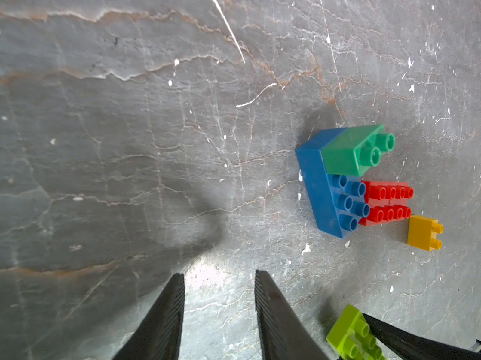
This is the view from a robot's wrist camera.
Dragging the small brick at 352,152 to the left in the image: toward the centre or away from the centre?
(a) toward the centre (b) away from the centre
a
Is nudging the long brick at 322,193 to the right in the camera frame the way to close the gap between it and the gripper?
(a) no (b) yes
a
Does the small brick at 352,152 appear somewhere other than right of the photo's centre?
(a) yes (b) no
b
